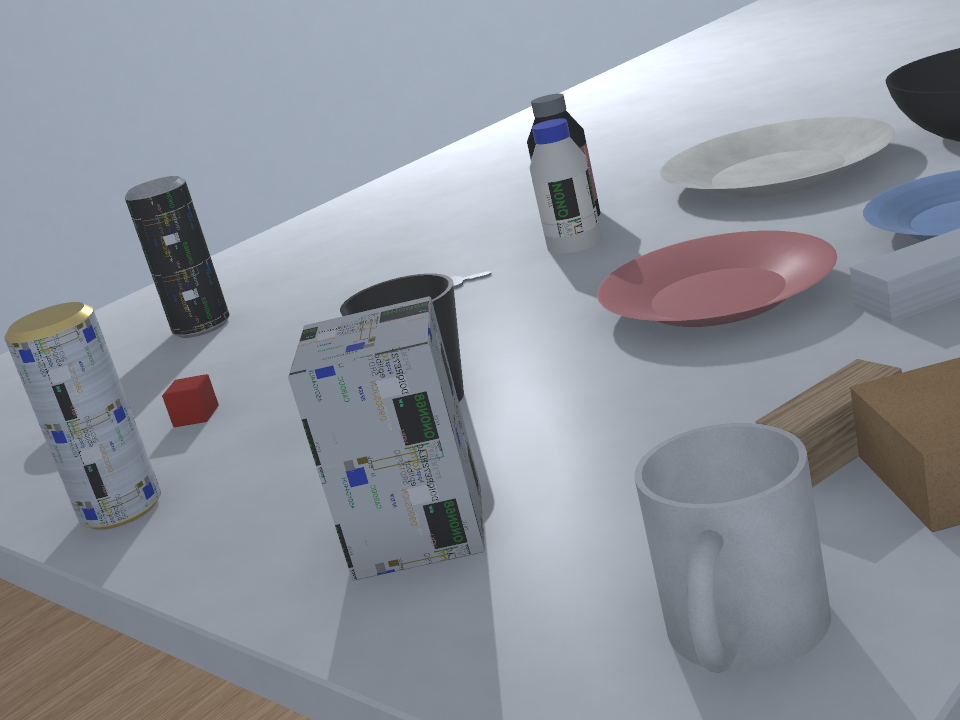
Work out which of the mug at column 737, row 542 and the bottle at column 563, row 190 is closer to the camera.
the mug

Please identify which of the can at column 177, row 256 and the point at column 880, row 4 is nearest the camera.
the can at column 177, row 256

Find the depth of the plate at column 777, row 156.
45.8 inches

